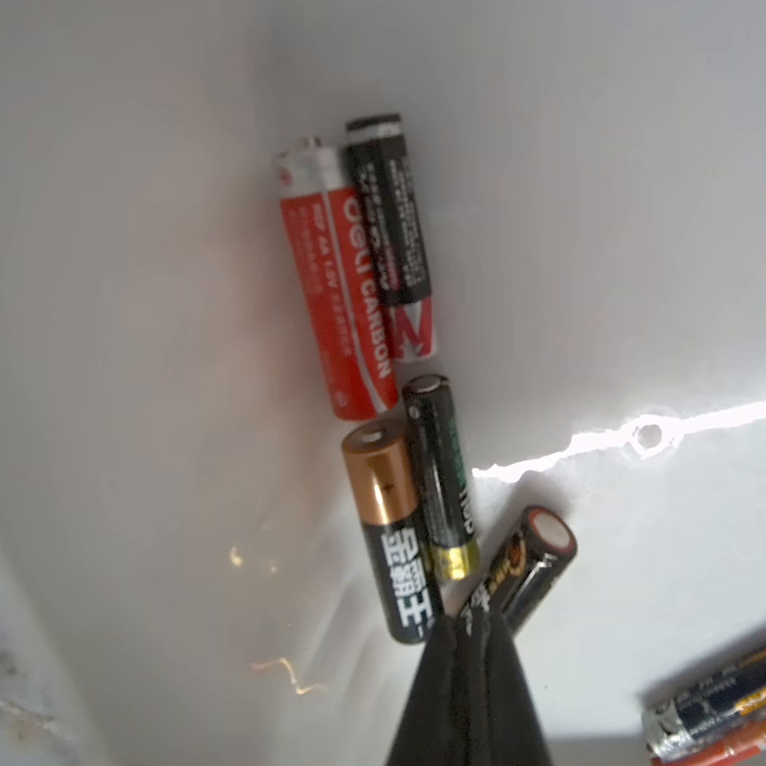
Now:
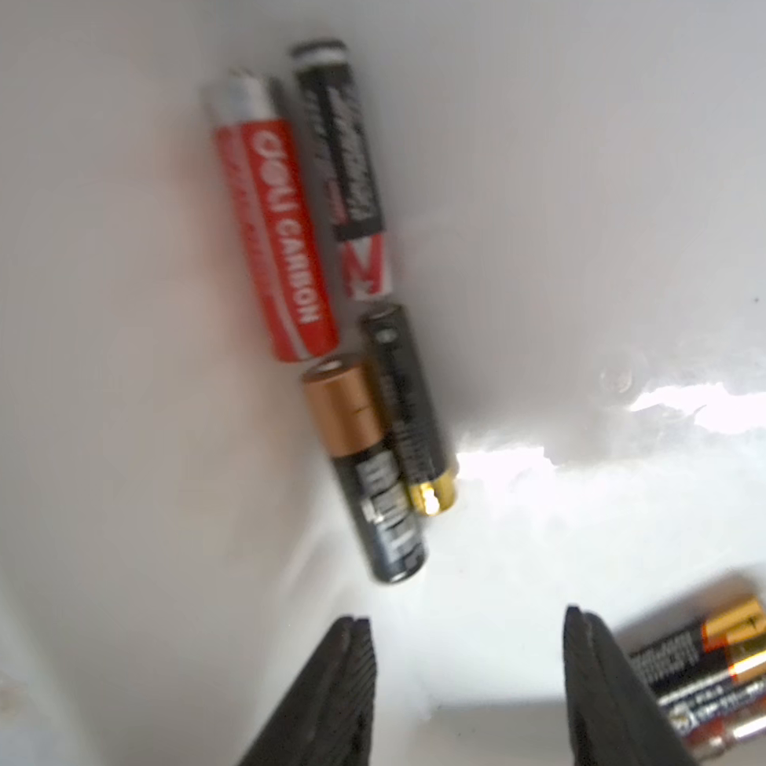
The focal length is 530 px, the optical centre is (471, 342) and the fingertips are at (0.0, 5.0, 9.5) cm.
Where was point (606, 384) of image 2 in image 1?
[635, 440]
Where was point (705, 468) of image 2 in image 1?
[731, 520]
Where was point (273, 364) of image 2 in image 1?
[321, 416]
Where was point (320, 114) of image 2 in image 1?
[378, 185]
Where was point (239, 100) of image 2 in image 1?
[312, 171]
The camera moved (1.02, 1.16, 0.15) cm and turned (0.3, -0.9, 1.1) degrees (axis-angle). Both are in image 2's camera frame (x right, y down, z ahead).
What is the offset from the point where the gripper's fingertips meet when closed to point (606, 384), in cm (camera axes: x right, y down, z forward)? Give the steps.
In image 1: (635, 440)
Lens distortion: small
Corrected for the turn = (635, 440) rotated by (-0.3, 0.9, -1.1) degrees = (646, 440)
Shift in y = 440 − 384 = 56 px
Pixels from centre = 440 − 342 = 98 px
Depth = (focal length × move down − pixels from centre × move ahead) / shift = (530 × 1.16 − 98 × 0.15) / 56 = (614.8 − 14.7) / 56 = 600.1 / 56 = 10.7 cm
Right of the camera = (x − centre x) × depth / focal length = (606 − 471) × 10.7 / 530 = 2.7 cm
Down from the camera = (y − centre y) × depth / focal length = (384 − 342) × 10.7 / 530 = 0.8 cm
Offset = (right, down, depth) − fingertips = (2.7, 0.8, 10.7) − (0.0, 5.0, 9.5) = (2.7, -4.2, 1.2) cm
Would closing now pinch that exact spot? no
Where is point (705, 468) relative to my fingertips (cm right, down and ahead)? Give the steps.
In image 1: (731, 520)
Lens distortion: small
Corrected for the turn = (731, 520) rotated by (-0.3, 0.9, -1.1) degrees = (745, 519)
Shift in y = 519 − 468 = 51 px
Pixels from centre = 519 − 342 = 177 px
Depth = (focal length × move down − pixels from centre × move ahead) / shift = (530 × 1.16 − 177 × 0.15) / 51 = (614.8 − 26.55) / 51 = 588.25 / 51 = 11.5 cm
Right of the camera = (x − centre x) × depth / focal length = (705 − 471) × 11.5 / 530 = 5.1 cm
Down from the camera = (y − centre y) × depth / focal length = (468 − 342) × 11.5 / 530 = 2.7 cm
Offset = (right, down, depth) − fingertips = (5.1, 2.7, 11.5) − (0.0, 5.0, 9.5) = (5.1, -2.3, 2.0) cm
Would closing now pinch that exact spot? no
